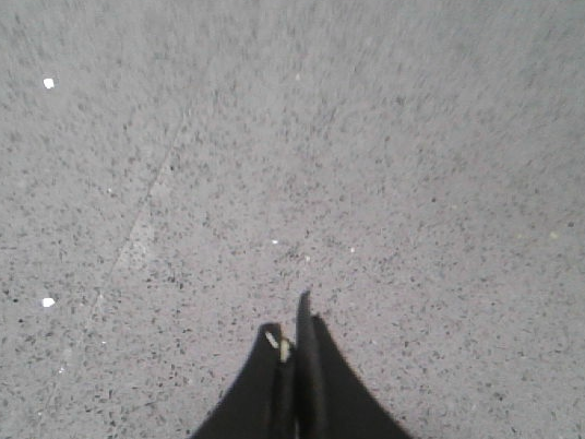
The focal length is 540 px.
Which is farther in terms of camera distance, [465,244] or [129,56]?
[129,56]

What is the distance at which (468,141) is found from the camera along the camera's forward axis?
1.123 ft

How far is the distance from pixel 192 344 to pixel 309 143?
0.137 meters

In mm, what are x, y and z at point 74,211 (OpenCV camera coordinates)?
(-111, -4, 275)

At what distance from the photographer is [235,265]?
0.274 metres

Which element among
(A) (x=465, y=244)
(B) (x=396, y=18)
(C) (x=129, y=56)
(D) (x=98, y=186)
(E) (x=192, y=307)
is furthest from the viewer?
(B) (x=396, y=18)

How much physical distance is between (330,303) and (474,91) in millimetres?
189

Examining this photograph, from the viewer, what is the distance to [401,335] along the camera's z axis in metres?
0.270

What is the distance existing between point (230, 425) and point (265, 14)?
338 mm

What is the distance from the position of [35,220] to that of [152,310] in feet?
0.251

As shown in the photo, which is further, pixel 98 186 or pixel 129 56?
pixel 129 56

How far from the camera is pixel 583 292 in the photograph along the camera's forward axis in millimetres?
301

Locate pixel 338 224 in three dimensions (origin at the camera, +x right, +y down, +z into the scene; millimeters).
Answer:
(26, 3, 297)

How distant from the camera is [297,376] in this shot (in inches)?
3.72

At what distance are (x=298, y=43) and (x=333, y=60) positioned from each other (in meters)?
0.026

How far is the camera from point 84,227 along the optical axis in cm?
27.1

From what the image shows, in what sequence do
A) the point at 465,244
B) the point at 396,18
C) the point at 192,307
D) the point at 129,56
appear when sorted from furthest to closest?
the point at 396,18 → the point at 129,56 → the point at 465,244 → the point at 192,307

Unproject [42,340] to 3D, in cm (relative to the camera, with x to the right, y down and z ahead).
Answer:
(-11.3, 5.4, 24.2)

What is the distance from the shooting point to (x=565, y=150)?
1.154 ft

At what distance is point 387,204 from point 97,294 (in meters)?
0.163

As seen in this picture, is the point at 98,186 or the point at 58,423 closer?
the point at 58,423

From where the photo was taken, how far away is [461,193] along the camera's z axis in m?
0.321

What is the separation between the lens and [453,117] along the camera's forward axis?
350 mm
